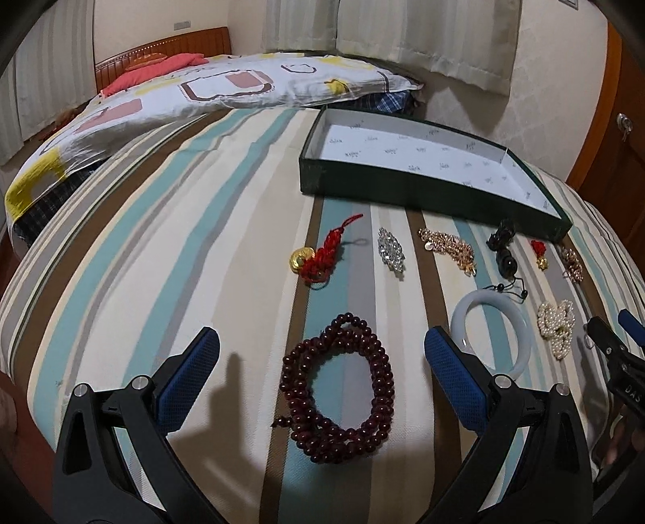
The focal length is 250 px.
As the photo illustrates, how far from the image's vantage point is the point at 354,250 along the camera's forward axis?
178 mm

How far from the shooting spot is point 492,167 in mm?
323

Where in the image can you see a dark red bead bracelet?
(339, 387)

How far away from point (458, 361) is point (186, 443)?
13.2 cm

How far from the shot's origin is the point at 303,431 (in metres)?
0.090

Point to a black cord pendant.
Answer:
(504, 250)

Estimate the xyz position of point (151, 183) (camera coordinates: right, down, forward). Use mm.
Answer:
(-200, -89, 231)

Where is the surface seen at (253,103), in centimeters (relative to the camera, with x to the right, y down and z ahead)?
(-17.5, -39.8, 52.5)

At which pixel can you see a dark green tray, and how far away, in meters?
[423, 190], 0.198 meters

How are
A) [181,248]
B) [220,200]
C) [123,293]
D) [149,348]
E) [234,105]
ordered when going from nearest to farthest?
[149,348]
[123,293]
[181,248]
[220,200]
[234,105]

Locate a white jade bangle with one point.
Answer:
(490,337)

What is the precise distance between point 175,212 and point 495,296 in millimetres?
275

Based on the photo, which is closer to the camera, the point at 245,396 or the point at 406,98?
the point at 245,396

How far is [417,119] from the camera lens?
0.329 meters

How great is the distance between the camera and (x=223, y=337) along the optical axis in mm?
128

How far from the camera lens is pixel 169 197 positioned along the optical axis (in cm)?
21.1

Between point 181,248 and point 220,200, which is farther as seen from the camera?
point 220,200

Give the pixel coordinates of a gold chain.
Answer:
[448, 248]

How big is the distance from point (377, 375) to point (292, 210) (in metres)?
0.143

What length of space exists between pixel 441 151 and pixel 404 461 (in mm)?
384

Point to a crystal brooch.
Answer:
[391,250]

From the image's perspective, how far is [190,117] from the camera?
436mm

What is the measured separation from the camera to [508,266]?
0.536ft
